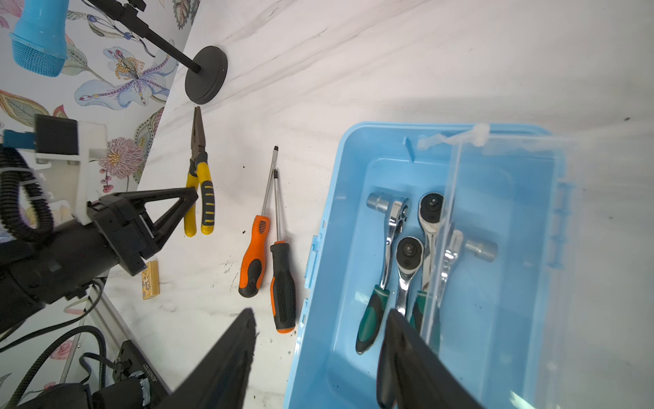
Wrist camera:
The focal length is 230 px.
Prompt: Which side of centre would the yellow-handled pliers at <198, 178> appear on in a copy of this photo wrongly mirrored left-to-right twice, right or left?
Response: left

Prompt: If this photo were flipped upside down, would the orange-handled screwdriver at <253, 266> appear below the yellow-handled pliers at <198, 178>?
Response: no

Prompt: In a left-to-right scan of the image, is the light-blue tool box at <507, 179> met after or before the midpoint?
Response: after

Prompt: If the photo were rotated 180 degrees, which side would the yellow-handled pliers at <198, 178> end up on, left or right?
Response: right

